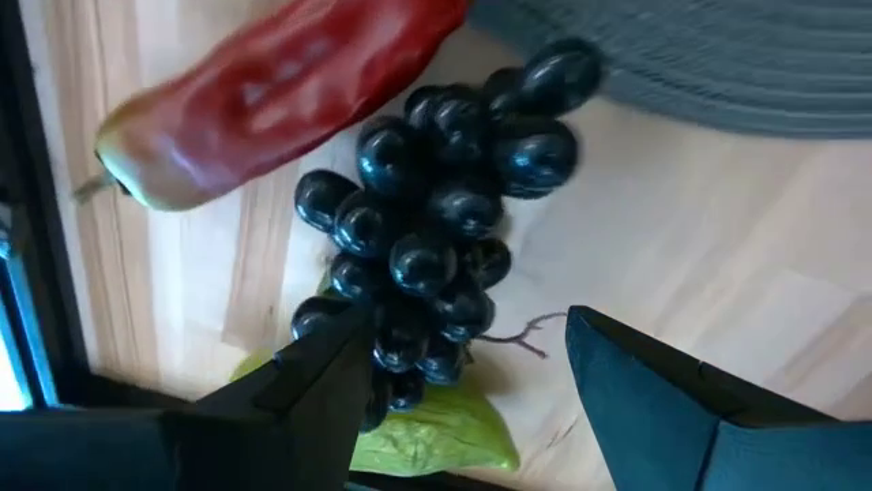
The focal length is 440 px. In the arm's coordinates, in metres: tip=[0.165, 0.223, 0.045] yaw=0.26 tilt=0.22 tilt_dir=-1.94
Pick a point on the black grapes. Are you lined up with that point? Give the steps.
Black grapes: pixel (436, 224)
Spot straight below the gripper: (482, 289)
Offset right in the image ≈ -0.012 m
Offset up in the image ≈ 0.022 m
Image right, in the arm's axes = (cos(yaw), sin(yaw)) = (cos(0.26), sin(0.26)) = (0.966, 0.257)
Image up, in the arm's axes = (-sin(yaw), cos(yaw)) = (-0.257, 0.966)
Move = offset right × image right + offset up × image up = -0.012 × (0.966, 0.257) + 0.022 × (-0.257, 0.966) = (-0.017, 0.018) m
New position = tip + move = (0.165, 0.223) + (-0.017, 0.018) = (0.148, 0.241) m
Length of the move = √((-0.017)² + 0.018²) = 0.025 m
Lined up (within 0.02 m)? 0.025 ≥ 0.02, so no
